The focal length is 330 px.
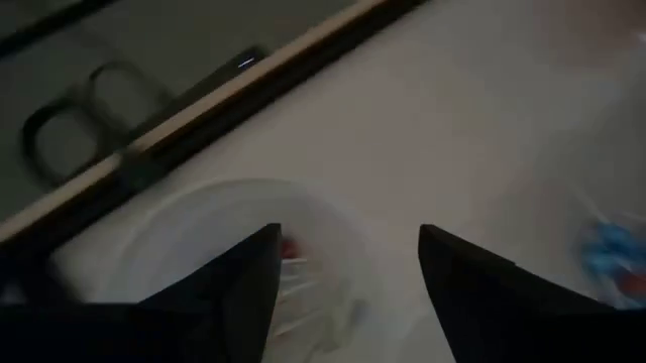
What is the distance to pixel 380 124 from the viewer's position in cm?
31.6

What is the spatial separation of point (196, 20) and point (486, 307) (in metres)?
1.452

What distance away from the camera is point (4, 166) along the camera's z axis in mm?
1058

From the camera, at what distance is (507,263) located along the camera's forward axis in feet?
0.253

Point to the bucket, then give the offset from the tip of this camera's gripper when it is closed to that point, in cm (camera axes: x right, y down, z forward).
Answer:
(207,233), offset (-10.9, 2.2, 16.3)

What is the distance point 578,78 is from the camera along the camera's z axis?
359 millimetres

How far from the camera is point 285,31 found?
1.280 m

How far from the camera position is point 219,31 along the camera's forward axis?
4.106ft

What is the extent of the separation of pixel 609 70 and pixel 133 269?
52.5cm

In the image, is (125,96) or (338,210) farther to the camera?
(125,96)

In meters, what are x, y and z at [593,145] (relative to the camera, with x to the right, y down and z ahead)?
(0.282, -0.041, 0.341)

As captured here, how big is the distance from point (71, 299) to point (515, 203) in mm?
388

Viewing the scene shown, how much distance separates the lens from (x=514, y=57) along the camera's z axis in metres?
0.354

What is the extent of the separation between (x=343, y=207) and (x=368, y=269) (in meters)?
0.059

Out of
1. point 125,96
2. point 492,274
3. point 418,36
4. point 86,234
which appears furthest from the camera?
point 125,96

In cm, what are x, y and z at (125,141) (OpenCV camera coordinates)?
(-16.0, -3.4, 26.0)

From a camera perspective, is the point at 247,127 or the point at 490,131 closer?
the point at 247,127

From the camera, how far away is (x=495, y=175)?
12.56 inches
